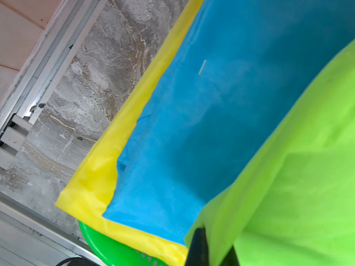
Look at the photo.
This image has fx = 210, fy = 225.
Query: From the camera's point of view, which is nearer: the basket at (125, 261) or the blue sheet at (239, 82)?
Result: Of the basket at (125, 261) and the blue sheet at (239, 82), the camera is closer to the blue sheet.
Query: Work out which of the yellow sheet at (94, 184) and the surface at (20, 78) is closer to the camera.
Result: Measured from the camera, the closer of the yellow sheet at (94, 184) and the surface at (20, 78) is the yellow sheet at (94, 184).
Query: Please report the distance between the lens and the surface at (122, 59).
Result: The picture puts the surface at (122, 59) at a depth of 29.3 centimetres.
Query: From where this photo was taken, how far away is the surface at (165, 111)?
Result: The depth of the surface at (165, 111) is 14.6 centimetres.
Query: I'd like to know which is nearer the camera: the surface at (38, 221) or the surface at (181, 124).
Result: Between the surface at (181, 124) and the surface at (38, 221), the nearer to the camera turns out to be the surface at (181, 124).
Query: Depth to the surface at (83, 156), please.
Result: The camera is separated from the surface at (83, 156) by 30.5 centimetres.
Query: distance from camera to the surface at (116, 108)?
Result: The depth at the surface at (116, 108) is 29.8 centimetres.
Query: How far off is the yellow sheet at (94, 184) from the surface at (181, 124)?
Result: A string stretched from the surface at (181, 124) to the yellow sheet at (94, 184) would measure 8.1 centimetres.
